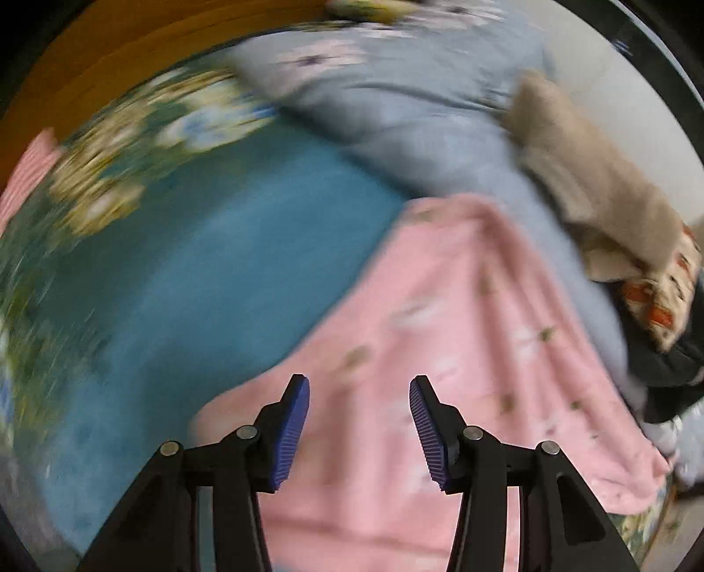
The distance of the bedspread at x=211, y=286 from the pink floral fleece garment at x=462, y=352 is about 20 centimeters.
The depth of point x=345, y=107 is 24 centimeters.
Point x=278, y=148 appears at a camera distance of 26 centimeters.
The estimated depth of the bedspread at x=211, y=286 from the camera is 20 centimeters.
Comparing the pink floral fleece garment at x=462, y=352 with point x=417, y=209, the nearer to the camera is the pink floral fleece garment at x=462, y=352.
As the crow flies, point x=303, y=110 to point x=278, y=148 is 6 centimeters.
